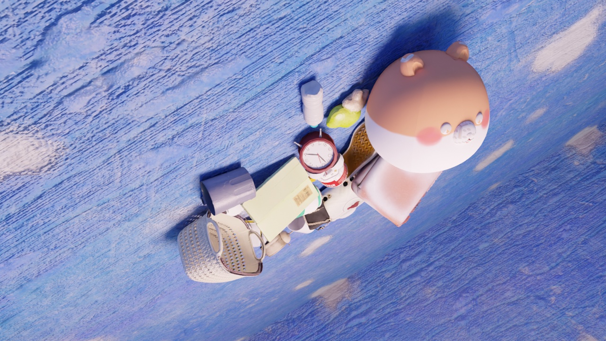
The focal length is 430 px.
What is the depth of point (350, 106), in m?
0.98
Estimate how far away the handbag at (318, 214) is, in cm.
134.3
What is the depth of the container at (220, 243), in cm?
115.2
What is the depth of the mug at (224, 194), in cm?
101.2
